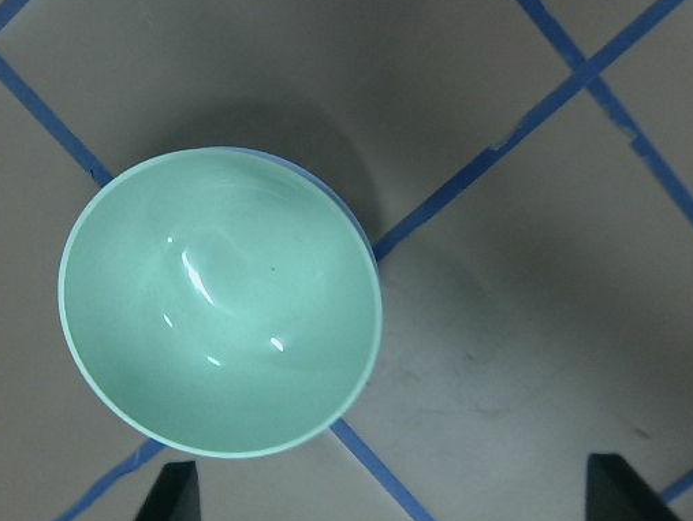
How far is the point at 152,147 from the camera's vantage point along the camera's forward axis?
1.177ft

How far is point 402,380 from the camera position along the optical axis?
385 millimetres

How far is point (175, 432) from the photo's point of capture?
318 millimetres

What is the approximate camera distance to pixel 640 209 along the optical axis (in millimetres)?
364

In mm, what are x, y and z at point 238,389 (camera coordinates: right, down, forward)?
(-60, 71, 352)

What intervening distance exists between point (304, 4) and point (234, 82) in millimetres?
57

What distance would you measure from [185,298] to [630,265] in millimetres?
259

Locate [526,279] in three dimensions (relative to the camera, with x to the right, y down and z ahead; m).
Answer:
(0.105, 0.011, 0.373)

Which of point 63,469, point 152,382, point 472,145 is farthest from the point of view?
point 63,469

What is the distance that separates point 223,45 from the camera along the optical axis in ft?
1.140

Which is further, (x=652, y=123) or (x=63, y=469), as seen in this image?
(x=63, y=469)

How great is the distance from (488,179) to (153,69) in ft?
0.651

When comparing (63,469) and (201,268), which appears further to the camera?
(63,469)

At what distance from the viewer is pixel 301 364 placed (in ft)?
1.164

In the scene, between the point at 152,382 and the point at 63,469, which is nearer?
the point at 152,382

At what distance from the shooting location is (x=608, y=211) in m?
0.365

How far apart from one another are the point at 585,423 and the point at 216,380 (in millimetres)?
223

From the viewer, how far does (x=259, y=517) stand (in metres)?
0.401

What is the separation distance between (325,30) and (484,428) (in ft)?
0.827

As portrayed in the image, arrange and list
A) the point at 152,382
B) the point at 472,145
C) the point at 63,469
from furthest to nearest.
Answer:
1. the point at 63,469
2. the point at 472,145
3. the point at 152,382

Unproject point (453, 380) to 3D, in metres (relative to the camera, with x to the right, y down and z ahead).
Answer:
(0.064, 0.072, 0.385)

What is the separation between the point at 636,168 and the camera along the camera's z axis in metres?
0.360

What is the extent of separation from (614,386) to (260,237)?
229 millimetres
